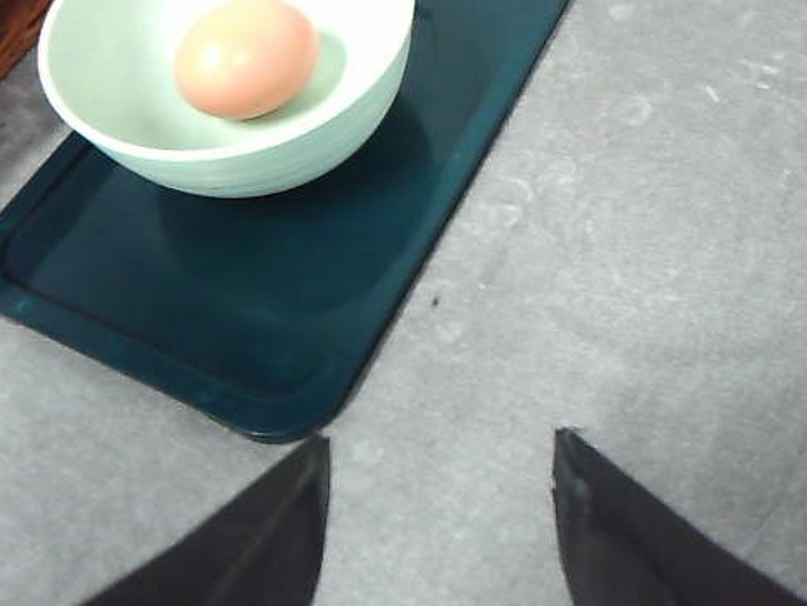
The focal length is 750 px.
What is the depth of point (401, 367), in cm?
26.4
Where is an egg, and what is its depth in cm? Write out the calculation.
Position in the image: (248, 54)
Endpoints: (175, 58), (316, 58)
Span in the image = 316 - 175 = 141 px
True span ≈ 5.3 cm
Depth = focal length * true span / span in the image = 750 * 5.3 / 141 = 28.2 cm
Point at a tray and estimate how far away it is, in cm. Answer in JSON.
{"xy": [248, 307], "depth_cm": 27.6}
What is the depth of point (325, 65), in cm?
31.0
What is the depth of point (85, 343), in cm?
27.0
